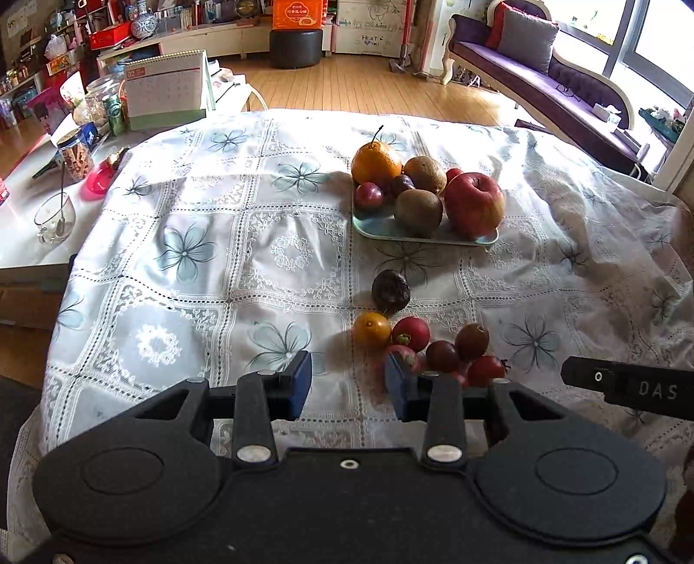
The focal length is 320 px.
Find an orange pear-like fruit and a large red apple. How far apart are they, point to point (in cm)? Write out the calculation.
Orange pear-like fruit: pixel (376, 162), depth ~ 40.3 cm
Large red apple: pixel (473, 203), depth ~ 35.2 cm
Gap across the image ~ 12.8 cm
Depth gap = 40.3 - 35.2 = 5.1 cm
Total distance = sqrt(gap across the image**2 + depth gap**2) = sqrt(12.8**2 + 5.1**2) = 13.8 cm
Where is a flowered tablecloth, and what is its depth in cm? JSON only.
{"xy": [208, 269], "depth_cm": 35.0}
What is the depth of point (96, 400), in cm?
18.8
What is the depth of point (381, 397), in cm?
28.7
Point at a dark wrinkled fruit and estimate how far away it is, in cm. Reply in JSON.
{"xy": [390, 290], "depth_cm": 34.4}
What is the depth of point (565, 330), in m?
0.332
